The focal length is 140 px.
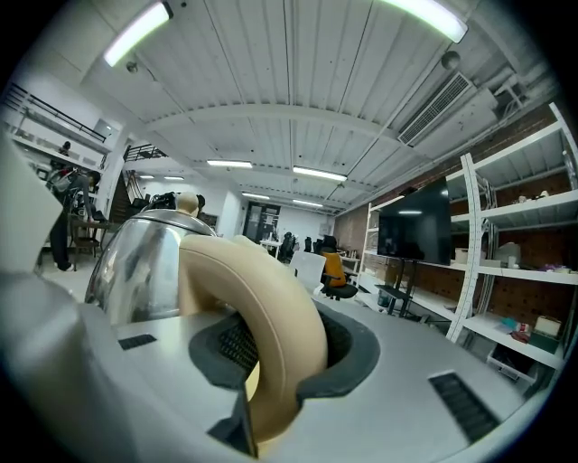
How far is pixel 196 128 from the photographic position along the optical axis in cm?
225.7

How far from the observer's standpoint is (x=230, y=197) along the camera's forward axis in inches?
190.32

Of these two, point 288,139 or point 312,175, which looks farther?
point 312,175

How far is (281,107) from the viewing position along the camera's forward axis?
1.611 meters

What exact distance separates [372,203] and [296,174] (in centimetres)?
237.4

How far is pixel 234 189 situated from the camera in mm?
4966

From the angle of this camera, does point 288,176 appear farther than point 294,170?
Yes

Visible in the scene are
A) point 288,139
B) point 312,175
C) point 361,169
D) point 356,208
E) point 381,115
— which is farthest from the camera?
point 356,208

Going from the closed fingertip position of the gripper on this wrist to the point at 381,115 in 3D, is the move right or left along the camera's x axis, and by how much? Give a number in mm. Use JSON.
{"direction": "right", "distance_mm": 1351}

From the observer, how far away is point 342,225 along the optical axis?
5.319 meters

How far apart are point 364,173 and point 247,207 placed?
424.6 cm

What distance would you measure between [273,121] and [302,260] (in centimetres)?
235.8

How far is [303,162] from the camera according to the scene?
322.0cm

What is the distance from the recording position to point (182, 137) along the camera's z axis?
8.368ft

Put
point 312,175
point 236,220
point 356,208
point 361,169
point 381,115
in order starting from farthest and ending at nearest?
point 236,220 > point 356,208 > point 312,175 > point 361,169 > point 381,115

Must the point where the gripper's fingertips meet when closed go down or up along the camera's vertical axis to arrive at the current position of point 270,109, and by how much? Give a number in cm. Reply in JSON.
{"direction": "up", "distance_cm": 180.4}

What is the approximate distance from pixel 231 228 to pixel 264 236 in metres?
1.309

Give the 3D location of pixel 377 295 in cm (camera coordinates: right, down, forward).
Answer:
(179.4, 130.8, 223.6)

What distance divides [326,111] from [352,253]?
137.23 inches

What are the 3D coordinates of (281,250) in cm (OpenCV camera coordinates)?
(-18.2, 68.5, 437.0)

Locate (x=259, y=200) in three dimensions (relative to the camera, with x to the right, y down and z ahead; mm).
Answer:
(-1084, -1138, 5286)

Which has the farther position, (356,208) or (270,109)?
(356,208)

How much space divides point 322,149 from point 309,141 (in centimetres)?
35.7

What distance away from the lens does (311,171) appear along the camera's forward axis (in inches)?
111.31

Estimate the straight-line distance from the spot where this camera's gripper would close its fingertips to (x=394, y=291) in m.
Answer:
1.772

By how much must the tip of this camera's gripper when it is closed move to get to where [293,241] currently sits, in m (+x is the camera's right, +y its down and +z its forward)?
(0.228, 0.416, 4.774)

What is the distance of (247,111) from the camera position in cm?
164.3
